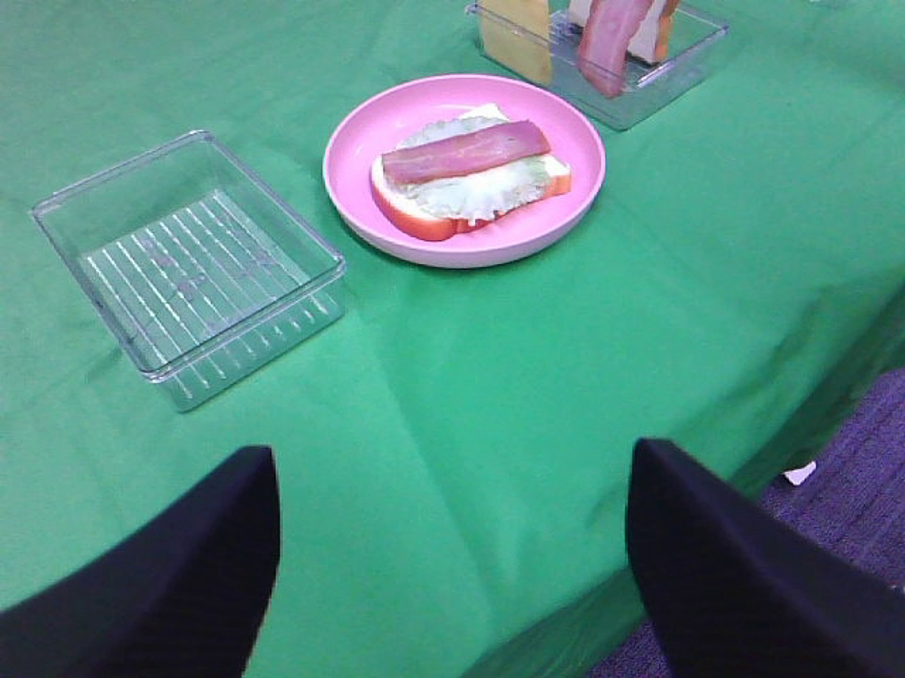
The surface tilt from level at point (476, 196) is 10°.
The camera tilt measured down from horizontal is 52°.
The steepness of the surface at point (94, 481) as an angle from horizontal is 0°.
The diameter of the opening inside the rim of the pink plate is 195 millimetres.
